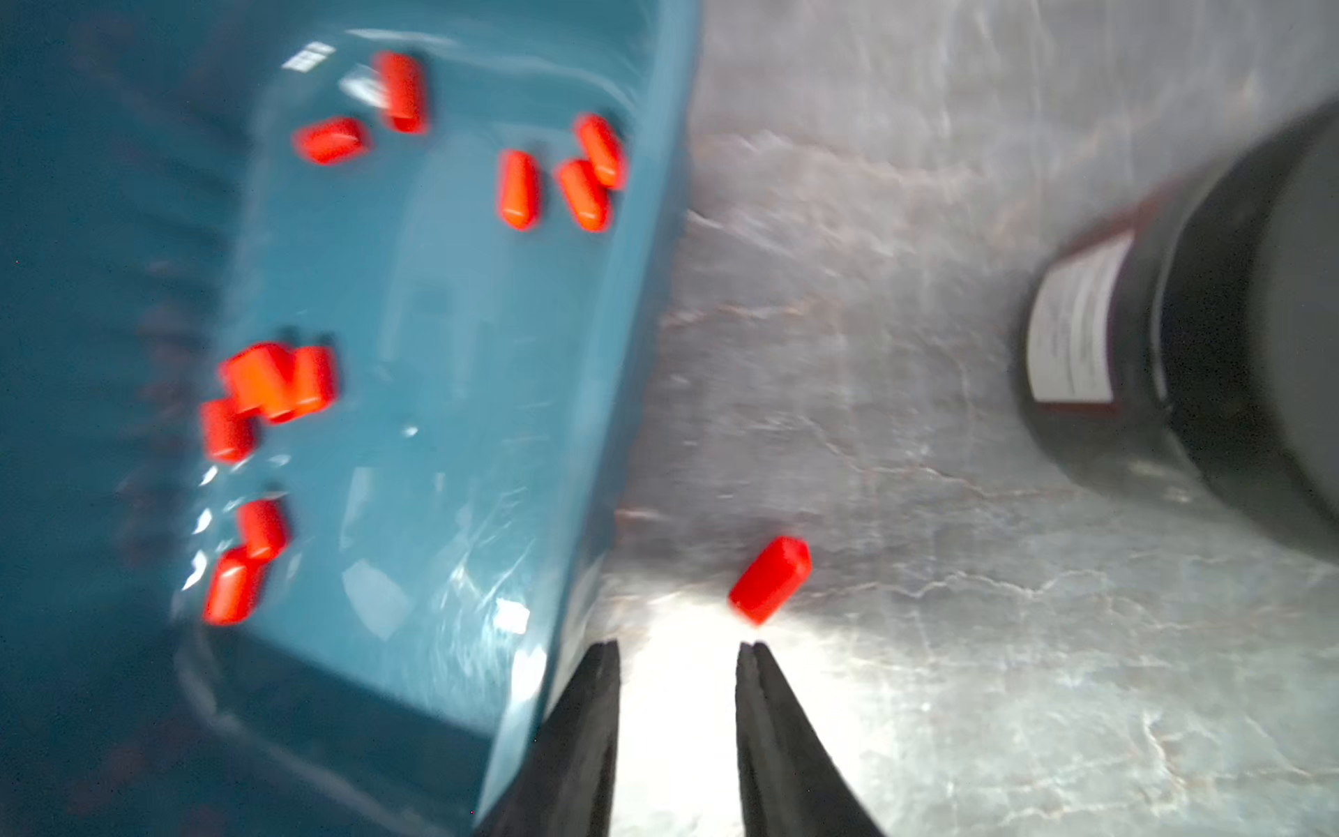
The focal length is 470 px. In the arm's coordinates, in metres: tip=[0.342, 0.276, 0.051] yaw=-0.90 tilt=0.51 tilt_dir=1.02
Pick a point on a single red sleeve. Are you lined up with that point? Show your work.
Single red sleeve: pixel (769, 578)
Where the gripper would land: (699, 604)
Offset right in the picture ≈ 0.019 m
Offset up in the picture ≈ 0.010 m
Picture right, in the arm's axes = (cos(yaw), sin(yaw)) = (cos(-0.90), sin(-0.90)) = (0.622, -0.783)
Picture up, in the arm's axes = (-sin(yaw), cos(yaw)) = (0.783, 0.622)
Move = offset right × picture right + offset up × picture up = 0.019 × (0.622, -0.783) + 0.010 × (0.783, 0.622) = (0.020, -0.009) m
New position = tip + move = (0.342, 0.276) + (0.020, -0.009) = (0.362, 0.267) m
Length of the move = √(0.020² + (-0.009)²) = 0.022 m
Lined up (within 0.02 m)? 0.022 ≥ 0.02, so no
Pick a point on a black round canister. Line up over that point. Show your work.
Black round canister: pixel (1218, 348)
Where the gripper would land: (699, 604)
Offset right in the picture ≈ 0.078 m
Offset up in the picture ≈ 0.058 m
Picture right, in the arm's axes = (cos(yaw), sin(yaw)) = (cos(-0.90), sin(-0.90)) = (0.622, -0.783)
Picture up, in the arm's axes = (-sin(yaw), cos(yaw)) = (0.783, 0.622)
Move = offset right × picture right + offset up × picture up = 0.078 × (0.622, -0.783) + 0.058 × (0.783, 0.622) = (0.094, -0.025) m
New position = tip + move = (0.342, 0.276) + (0.094, -0.025) = (0.436, 0.251) m
Length of the move = √(0.094² + (-0.025)²) = 0.097 m
Lined up to begin with (within 0.02 m)? 0.097 ≥ 0.02, so no
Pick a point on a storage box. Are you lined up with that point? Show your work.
Storage box: pixel (449, 312)
Where the gripper would land: (699, 604)
Offset right in the picture ≈ -0.075 m
Offset up in the picture ≈ 0.077 m
Picture right, in the arm's axes = (cos(yaw), sin(yaw)) = (cos(-0.90), sin(-0.90)) = (0.622, -0.783)
Picture up, in the arm's axes = (-sin(yaw), cos(yaw)) = (0.783, 0.622)
Move = offset right × picture right + offset up × picture up = -0.075 × (0.622, -0.783) + 0.077 × (0.783, 0.622) = (0.014, 0.107) m
New position = tip + move = (0.342, 0.276) + (0.014, 0.107) = (0.356, 0.383) m
Length of the move = √(0.014² + 0.107²) = 0.108 m
Lined up (within 0.02 m)? 0.108 ≥ 0.02, so no
